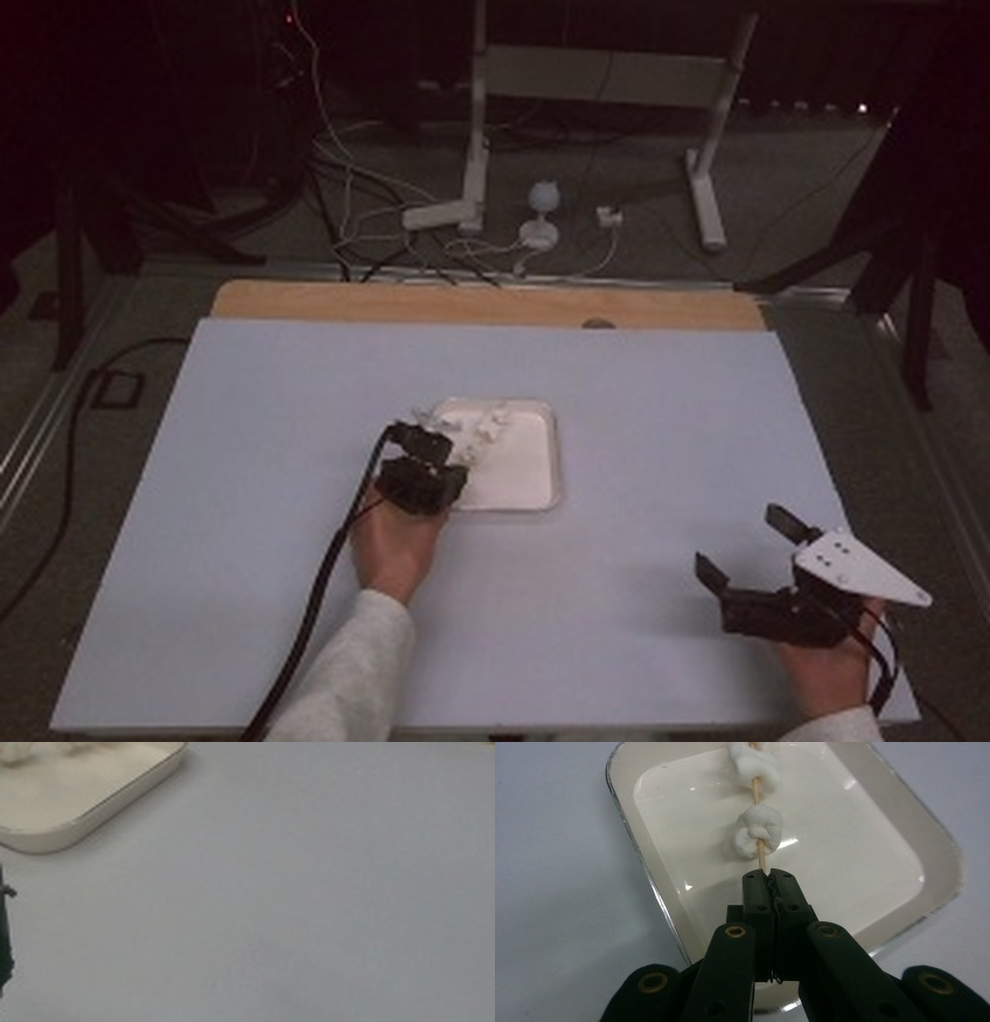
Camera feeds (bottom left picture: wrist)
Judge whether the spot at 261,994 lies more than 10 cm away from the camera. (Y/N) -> Y.
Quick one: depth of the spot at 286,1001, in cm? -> ~20.7 cm.
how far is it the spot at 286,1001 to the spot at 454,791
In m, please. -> ~0.206 m.
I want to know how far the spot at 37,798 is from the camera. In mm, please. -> ~304 mm.
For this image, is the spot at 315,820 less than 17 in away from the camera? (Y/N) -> Y.
